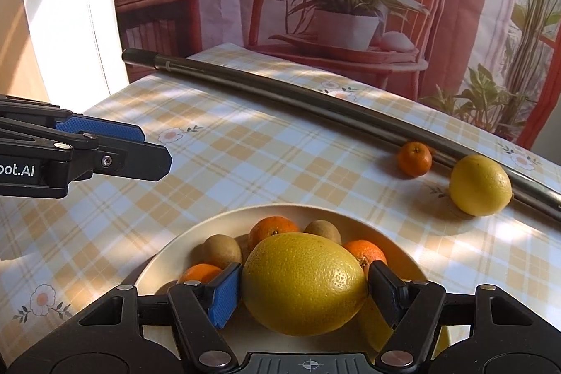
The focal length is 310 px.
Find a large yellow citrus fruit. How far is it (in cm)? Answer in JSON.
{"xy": [304, 285], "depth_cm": 11.4}
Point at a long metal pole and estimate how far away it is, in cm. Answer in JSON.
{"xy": [304, 100], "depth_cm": 35.3}
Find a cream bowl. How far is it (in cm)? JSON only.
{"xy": [163, 261], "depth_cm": 18.6}
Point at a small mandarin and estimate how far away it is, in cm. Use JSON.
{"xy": [414, 158], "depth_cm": 28.3}
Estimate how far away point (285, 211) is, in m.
0.223
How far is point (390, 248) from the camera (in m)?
0.202
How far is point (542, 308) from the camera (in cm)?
18.9
